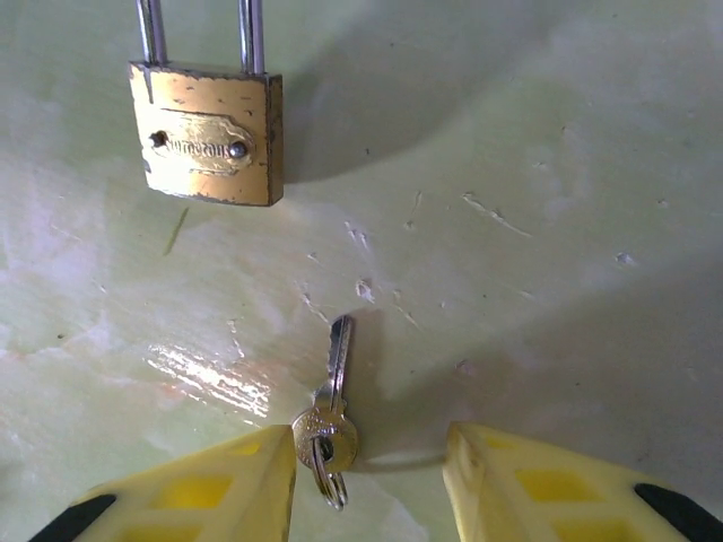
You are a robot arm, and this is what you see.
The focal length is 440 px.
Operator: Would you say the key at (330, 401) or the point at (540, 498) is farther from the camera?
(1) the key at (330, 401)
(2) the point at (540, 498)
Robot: 1
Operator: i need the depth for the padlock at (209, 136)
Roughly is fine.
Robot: 3 in
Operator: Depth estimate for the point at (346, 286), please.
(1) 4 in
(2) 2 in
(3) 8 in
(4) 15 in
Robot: 1
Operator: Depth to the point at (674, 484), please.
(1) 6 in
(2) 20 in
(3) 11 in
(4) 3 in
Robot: 4
